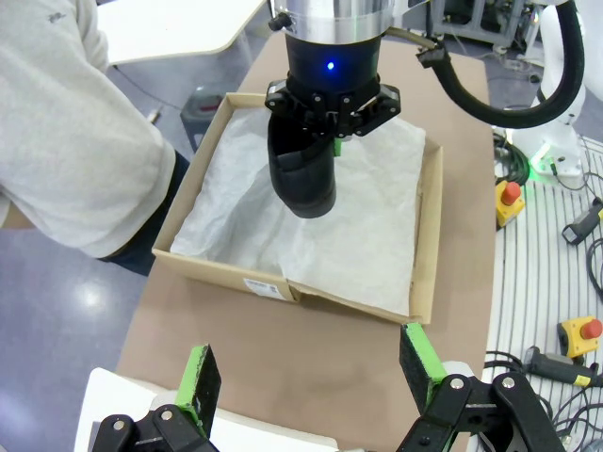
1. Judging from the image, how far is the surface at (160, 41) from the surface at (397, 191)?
approx. 87.8 cm
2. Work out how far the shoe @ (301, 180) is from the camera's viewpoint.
approx. 32.5 cm
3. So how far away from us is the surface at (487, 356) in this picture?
approx. 57.3 cm
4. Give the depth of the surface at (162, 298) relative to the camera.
approx. 57.2 cm
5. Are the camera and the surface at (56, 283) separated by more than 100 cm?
yes
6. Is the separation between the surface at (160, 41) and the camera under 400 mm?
no
